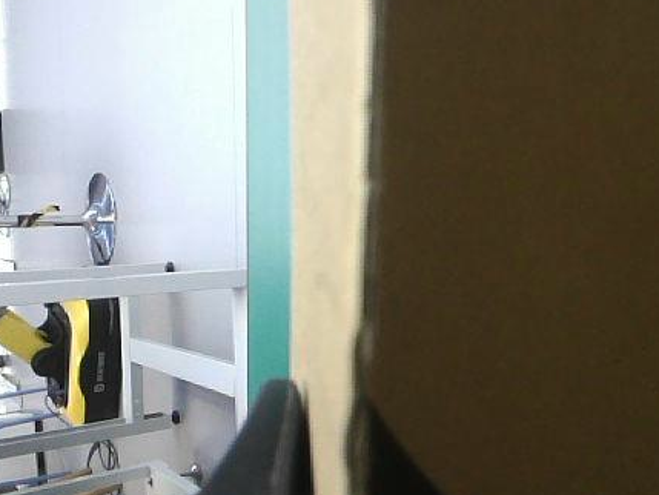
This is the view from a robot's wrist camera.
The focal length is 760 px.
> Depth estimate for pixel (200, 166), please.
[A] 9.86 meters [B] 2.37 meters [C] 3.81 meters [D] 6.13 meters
B
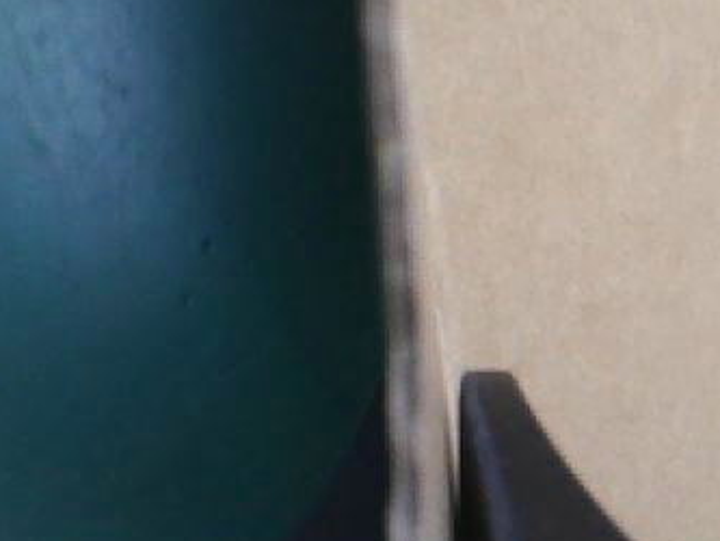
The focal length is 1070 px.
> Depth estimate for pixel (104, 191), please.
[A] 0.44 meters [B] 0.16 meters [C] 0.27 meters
C
